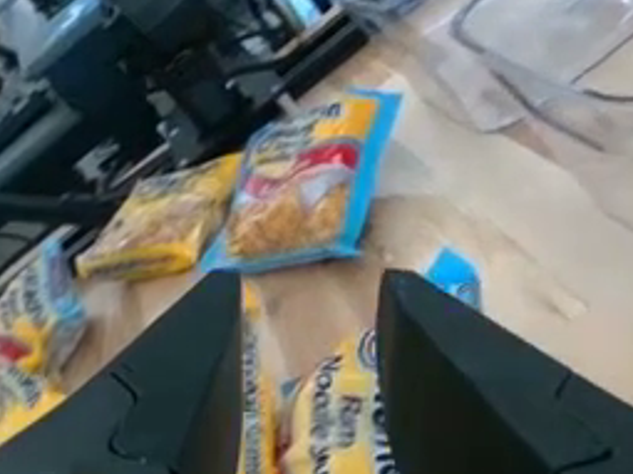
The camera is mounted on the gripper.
What's the straight distance from the surface at (x=562, y=31) over to the surface at (x=343, y=286)? (in inches) Round it. Tell me briefly. ~9 inches
What's the straight distance from the surface at (x=21, y=162) over to the surface at (x=179, y=162)? (in inches) Round it. Tell me briefly. ~22 inches
What's the straight distance from the surface at (x=209, y=38) over to the surface at (x=373, y=147)? (in inches) Round it. Tell me briefly. ~12 inches
Tell me: the surface at (x=209, y=38) or the surface at (x=373, y=147), which is nearer the camera? Answer in a sentence. Pretty sure it's the surface at (x=373, y=147).
Let me know the depth of the surface at (x=569, y=33). (in inches) Round it. Tell me briefly. Somewhere near 20 inches.
